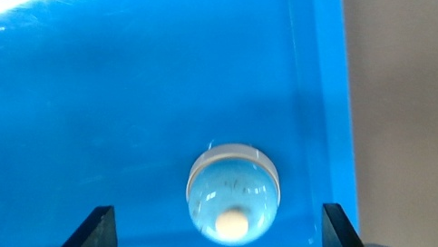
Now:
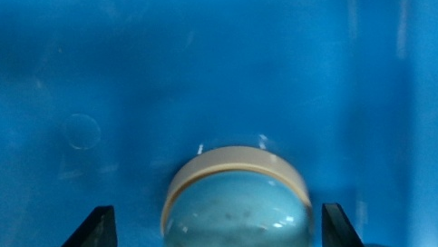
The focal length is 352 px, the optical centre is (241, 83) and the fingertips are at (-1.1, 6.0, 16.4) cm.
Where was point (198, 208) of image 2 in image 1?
[208, 181]
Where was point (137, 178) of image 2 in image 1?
[170, 165]
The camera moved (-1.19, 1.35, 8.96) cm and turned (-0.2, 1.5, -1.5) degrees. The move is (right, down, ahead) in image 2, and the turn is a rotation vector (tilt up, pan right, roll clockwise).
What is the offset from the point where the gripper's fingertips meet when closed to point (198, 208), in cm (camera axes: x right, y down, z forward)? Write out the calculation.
Same point in image 1: (208, 181)
Lens distortion: small
Corrected for the turn = (208, 181) rotated by (0.2, -1.5, 1.5) degrees = (196, 179)
Disparity in y = 179 - 208 = -29 px
Pixels from centre = 179 - 83 = 96 px
Depth = (focal length * move down - pixels from centre * move ahead) / disparity = (352 * 1.35 - 96 * 8.96) / (-29) = (475.2 - 860.16) / (-29) = -384.96 / (-29) = 13.3 cm
Right of the camera = (x - centre x) * depth / focal length = (198 - 241) * 13.3 / 352 = -1.6 cm
Down from the camera = (y - centre y) * depth / focal length = (208 - 83) * 13.3 / 352 = 4.7 cm
Offset = (right, down, depth) - fingertips = (-1.6, 4.7, 13.3) - (-1.1, 6.0, 16.4) = (-0.5, -1.3, -3.1) cm
Between the fingers? maybe
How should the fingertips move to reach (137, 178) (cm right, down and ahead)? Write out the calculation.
Same point in image 1: (170, 165)
Lens distortion: small
Corrected for the turn = (170, 165) rotated by (0.2, -1.5, 1.5) degrees = (158, 162)
Disparity in x = 158 - 137 = 21 px
Pixels from centre = 158 - 241 = -83 px
Depth = (focal length * move right - pixels from centre * move ahead) / disparity = (352 * (-1.19) - (-83) * 8.96) / 21 = (-418.88 - (-743.68)) / 21 = 324.8 / 21 = 15.5 cm
Right of the camera = (x - centre x) * depth / focal length = (137 - 241) * 15.5 / 352 = -4.6 cm
Down from the camera = (y - centre y) * depth / focal length = (178 - 83) * 15.5 / 352 = 4.2 cm
Offset = (right, down, depth) - fingertips = (-4.6, 4.2, 15.5) - (-1.1, 6.0, 16.4) = (-3.5, -1.8, -0.9) cm
Between the fingers? no
